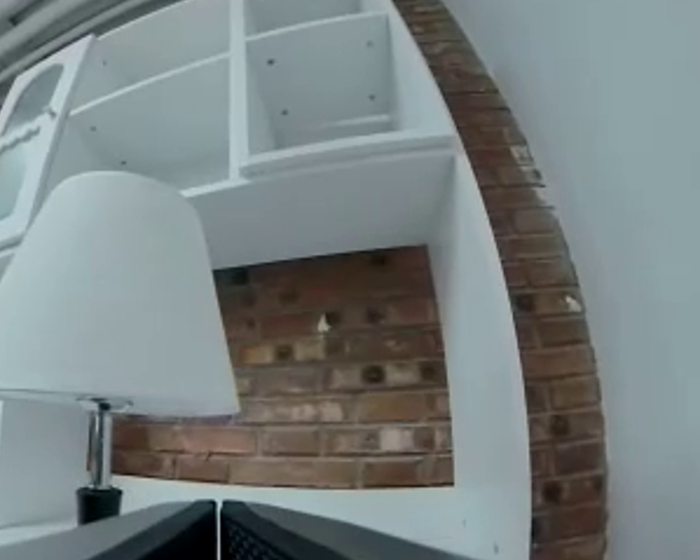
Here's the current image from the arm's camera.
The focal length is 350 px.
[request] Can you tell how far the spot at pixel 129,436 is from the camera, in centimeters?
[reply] around 60.7 cm
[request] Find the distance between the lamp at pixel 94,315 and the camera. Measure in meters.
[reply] around 0.151 m
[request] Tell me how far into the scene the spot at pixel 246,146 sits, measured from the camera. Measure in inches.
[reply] around 18.6 in
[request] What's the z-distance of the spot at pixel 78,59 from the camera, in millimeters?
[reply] around 650 mm
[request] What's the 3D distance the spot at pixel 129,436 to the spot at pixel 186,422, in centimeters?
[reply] around 14.5 cm
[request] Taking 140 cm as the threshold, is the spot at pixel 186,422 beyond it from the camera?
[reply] no
